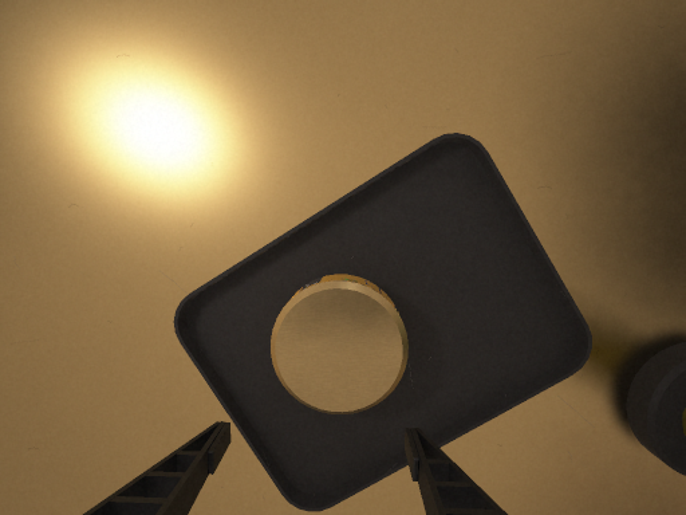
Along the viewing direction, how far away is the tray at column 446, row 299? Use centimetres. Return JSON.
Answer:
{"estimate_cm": 23.7}
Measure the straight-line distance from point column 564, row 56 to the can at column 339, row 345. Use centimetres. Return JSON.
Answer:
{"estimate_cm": 23.4}
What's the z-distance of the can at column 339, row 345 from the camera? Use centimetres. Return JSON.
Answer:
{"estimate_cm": 20.7}
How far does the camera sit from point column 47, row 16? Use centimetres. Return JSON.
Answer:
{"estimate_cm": 23.1}
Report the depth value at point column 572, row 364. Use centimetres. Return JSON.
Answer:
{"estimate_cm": 23.0}
